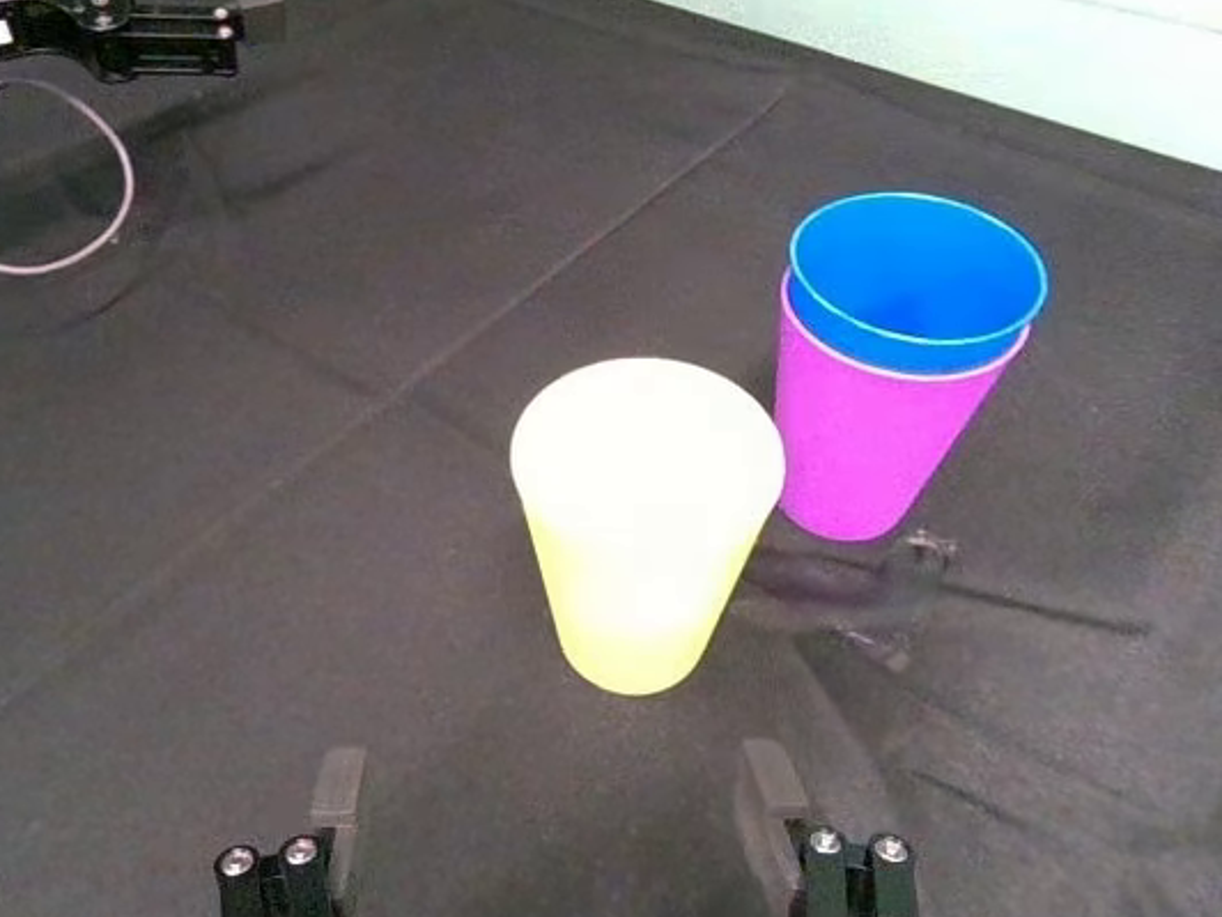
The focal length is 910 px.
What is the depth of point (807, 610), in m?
0.28
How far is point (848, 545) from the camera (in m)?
0.29
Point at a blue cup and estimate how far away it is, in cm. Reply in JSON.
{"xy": [913, 286], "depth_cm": 27.0}
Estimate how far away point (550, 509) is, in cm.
20.6
